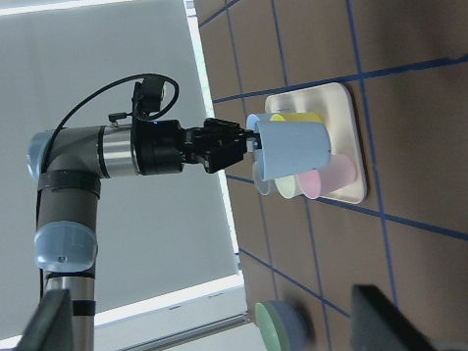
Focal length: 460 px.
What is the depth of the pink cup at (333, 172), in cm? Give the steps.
Physical size ≈ 10.3 cm
Edges: (301, 189), (352, 163)
Size in the image = √((352 − 301)² + (189 − 163)²) = 57 px
Distance = focal length × physical size / size in the image = 460 × 10.3 / 57 = 83.1 cm
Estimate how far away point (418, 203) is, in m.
0.699
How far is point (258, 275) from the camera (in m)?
1.349
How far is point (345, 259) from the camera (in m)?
0.905
